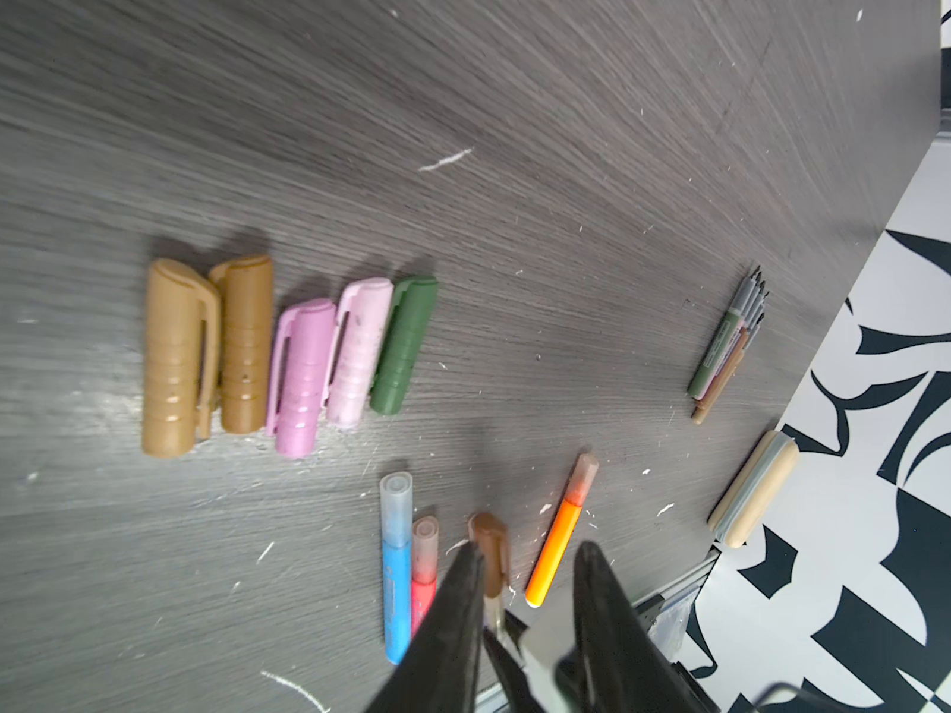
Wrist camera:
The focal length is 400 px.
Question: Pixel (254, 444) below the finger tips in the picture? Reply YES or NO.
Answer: NO.

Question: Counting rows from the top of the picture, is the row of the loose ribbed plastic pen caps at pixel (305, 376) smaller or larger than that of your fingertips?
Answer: Smaller.

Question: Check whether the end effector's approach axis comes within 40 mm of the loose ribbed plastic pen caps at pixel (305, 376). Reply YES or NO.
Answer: NO.

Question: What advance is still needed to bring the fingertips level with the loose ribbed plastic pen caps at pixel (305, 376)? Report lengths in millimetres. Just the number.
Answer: 63

